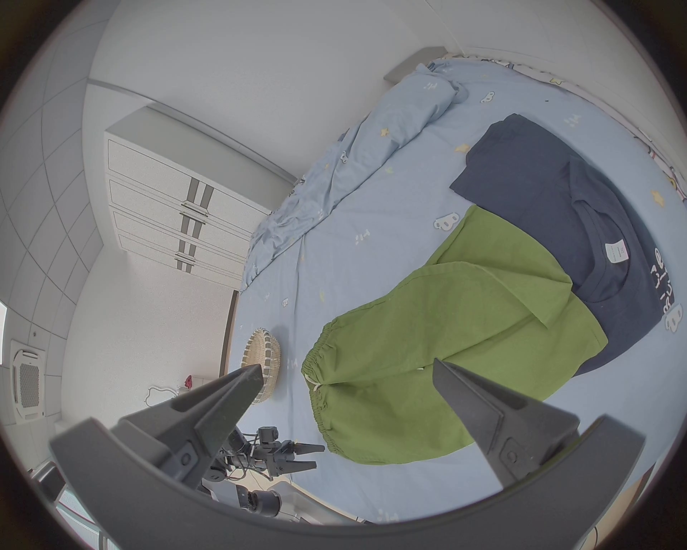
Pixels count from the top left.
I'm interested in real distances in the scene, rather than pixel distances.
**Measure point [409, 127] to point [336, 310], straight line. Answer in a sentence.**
The straight-line distance between point [409, 127] and point [336, 310] is 58.0cm.

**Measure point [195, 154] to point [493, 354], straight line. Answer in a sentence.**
The straight-line distance between point [195, 154] and point [493, 354] is 179.5cm.

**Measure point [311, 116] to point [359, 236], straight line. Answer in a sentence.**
The straight-line distance between point [311, 116] and point [359, 236] is 131.8cm.

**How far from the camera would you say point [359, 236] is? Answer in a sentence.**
The distance from the camera to point [359, 236] is 50.3cm.

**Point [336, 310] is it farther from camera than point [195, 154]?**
no

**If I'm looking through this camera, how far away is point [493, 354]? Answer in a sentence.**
Point [493, 354] has a depth from the camera of 19.6cm.

